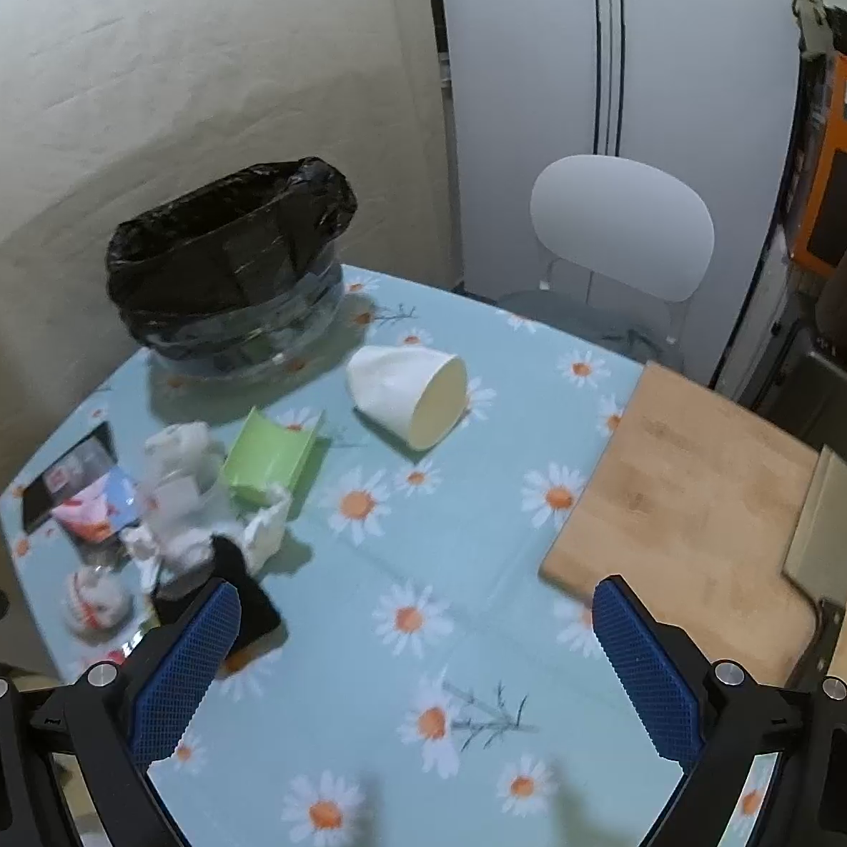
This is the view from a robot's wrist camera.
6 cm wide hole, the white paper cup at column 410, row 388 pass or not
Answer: no
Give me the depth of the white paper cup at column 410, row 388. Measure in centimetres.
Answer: 34.5 cm
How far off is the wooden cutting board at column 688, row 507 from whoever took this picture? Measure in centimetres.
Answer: 29.5 cm
